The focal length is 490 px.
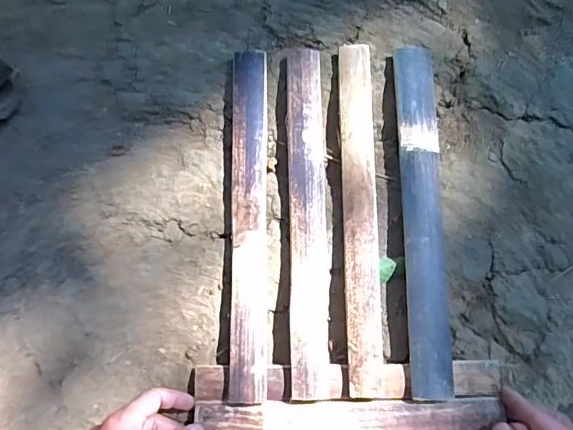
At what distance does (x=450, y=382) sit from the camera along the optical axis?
45.8 cm

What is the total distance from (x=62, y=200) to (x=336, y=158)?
0.292 m

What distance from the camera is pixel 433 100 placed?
1.668 feet

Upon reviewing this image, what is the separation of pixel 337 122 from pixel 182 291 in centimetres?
23.4

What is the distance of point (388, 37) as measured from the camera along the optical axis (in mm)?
537

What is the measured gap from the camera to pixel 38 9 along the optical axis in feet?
1.874

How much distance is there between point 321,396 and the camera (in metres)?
0.453

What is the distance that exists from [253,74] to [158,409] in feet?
1.108

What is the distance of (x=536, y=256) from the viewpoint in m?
0.497

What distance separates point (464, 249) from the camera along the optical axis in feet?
1.629

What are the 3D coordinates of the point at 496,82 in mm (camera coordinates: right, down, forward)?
(227, -143, 530)

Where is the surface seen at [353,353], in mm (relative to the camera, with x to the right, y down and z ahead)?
(63, 129, 461)

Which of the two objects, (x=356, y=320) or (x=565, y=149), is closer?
(x=356, y=320)

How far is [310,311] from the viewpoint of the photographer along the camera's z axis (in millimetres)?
475

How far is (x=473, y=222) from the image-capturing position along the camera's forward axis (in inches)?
19.76

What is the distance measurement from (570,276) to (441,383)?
0.573ft

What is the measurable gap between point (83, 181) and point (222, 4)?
0.252 metres

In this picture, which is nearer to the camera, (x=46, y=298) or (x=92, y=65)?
(x=46, y=298)

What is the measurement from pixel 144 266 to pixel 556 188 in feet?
1.419

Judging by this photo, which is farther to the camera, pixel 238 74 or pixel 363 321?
pixel 238 74

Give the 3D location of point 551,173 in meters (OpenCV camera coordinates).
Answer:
(0.277, -0.044, 0.511)
